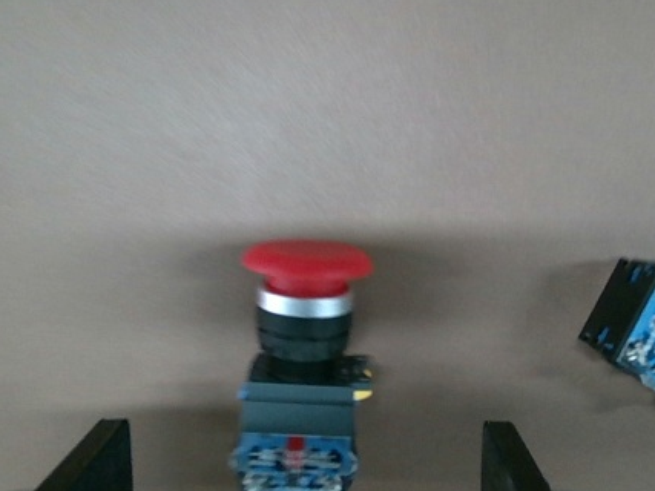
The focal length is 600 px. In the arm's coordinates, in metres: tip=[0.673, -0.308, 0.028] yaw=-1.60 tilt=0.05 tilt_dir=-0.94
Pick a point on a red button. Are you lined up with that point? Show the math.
Red button: pixel (298, 342)
Where the gripper would land: (308, 422)
Gap right in the picture: about -0.003 m
Gap up in the picture: about 0.024 m
Picture right, in the arm's axes = (cos(yaw), sin(yaw)) = (cos(-1.60), sin(-1.60)) = (-0.029, -1.000)
Picture up, in the arm's axes = (-sin(yaw), cos(yaw)) = (1.000, -0.029)
Move = gap right * picture right + gap up * picture up = -0.003 * (-0.029, -1.000) + 0.024 * (1.000, -0.029) = (0.024, 0.002) m
Target = tip + move = (0.673, -0.308) + (0.024, 0.002) = (0.697, -0.306) m
Length of the move = sqrt(0.024^2 + 0.002^2) = 0.024 m
Lined up (within 0.02 m)? 0.024 >= 0.02, so no
